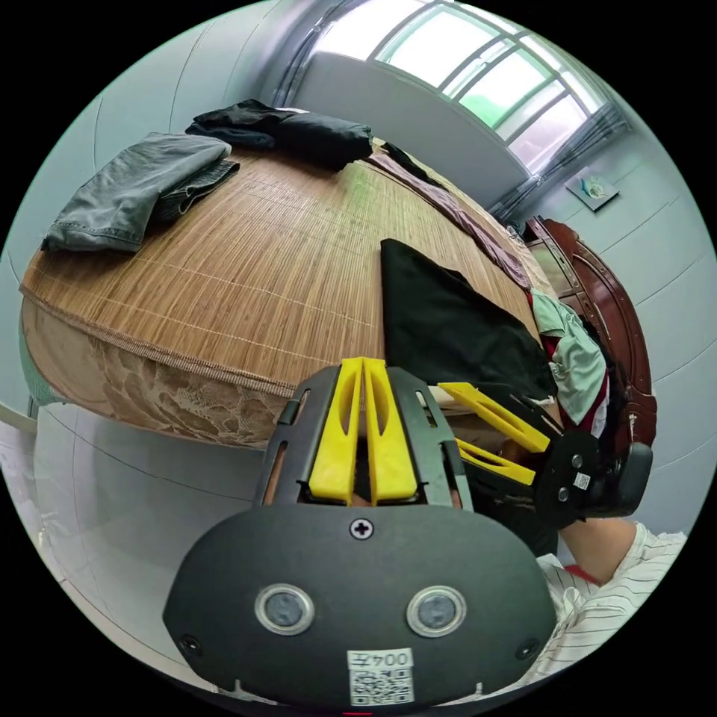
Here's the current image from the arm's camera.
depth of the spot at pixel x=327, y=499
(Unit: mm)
60
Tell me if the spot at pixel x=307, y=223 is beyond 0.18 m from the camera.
yep
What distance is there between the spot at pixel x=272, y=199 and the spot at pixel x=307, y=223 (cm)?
8.8
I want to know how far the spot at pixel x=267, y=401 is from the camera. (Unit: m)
0.189
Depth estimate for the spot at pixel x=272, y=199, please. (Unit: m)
0.274
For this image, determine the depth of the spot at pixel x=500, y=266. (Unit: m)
0.689
